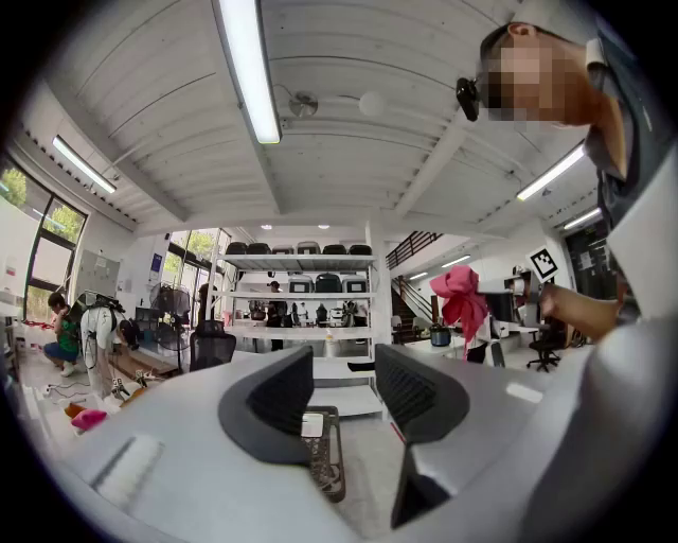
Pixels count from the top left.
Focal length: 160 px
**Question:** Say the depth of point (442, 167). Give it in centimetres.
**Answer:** 142.8

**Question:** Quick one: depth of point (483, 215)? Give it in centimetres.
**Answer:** 248.2

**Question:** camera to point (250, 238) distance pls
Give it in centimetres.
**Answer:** 724.7

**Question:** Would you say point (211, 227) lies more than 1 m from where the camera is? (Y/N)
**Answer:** Y

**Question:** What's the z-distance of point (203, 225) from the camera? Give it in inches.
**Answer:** 88.4

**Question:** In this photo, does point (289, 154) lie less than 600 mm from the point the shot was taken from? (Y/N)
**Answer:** N

